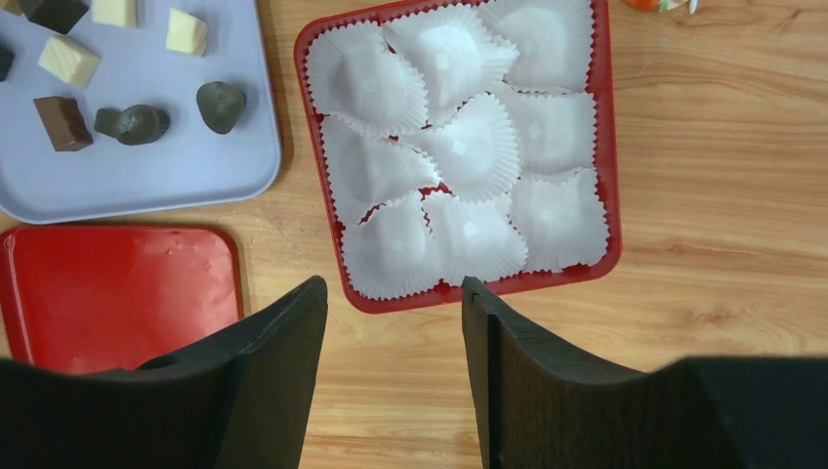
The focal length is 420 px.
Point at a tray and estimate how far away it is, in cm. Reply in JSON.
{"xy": [199, 168], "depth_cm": 31.2}
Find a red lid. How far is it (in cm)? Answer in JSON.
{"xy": [119, 292], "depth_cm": 33.6}
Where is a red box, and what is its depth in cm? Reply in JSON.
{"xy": [536, 280], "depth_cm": 29.1}
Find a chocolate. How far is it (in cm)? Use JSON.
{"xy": [59, 111], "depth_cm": 28.5}
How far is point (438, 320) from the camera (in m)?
0.342
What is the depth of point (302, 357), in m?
0.113
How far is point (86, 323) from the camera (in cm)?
34.2
